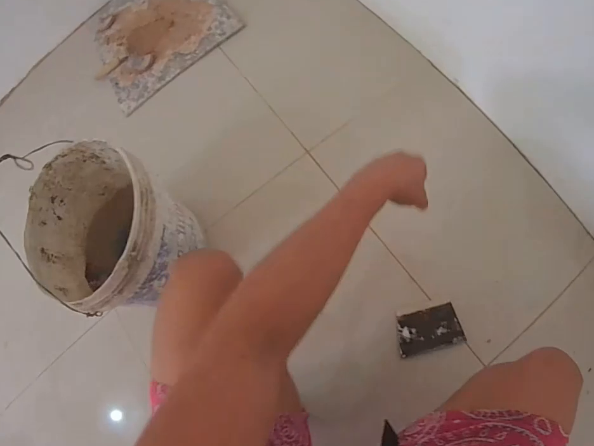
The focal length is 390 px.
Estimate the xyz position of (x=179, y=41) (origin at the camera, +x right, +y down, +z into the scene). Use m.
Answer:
(-0.365, -0.531, 1.043)

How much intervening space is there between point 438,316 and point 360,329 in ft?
0.52

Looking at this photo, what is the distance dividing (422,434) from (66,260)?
714mm

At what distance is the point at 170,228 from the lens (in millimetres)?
681

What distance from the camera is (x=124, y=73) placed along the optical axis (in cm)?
106.1

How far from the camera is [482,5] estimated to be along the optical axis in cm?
80.1

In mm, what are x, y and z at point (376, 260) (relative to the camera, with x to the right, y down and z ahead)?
(161, 78, 788)

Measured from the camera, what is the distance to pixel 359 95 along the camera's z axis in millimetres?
867

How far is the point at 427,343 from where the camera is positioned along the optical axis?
714 millimetres

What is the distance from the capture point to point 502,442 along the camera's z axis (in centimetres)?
33.7

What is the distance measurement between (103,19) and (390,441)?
150.6cm

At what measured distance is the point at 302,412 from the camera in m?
0.47

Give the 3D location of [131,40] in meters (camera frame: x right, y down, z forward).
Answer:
(-0.551, -0.575, 1.088)

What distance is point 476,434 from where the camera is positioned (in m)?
0.36

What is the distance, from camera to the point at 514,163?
77.0 cm

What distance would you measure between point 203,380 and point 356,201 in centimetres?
23.6

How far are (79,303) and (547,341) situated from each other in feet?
2.88
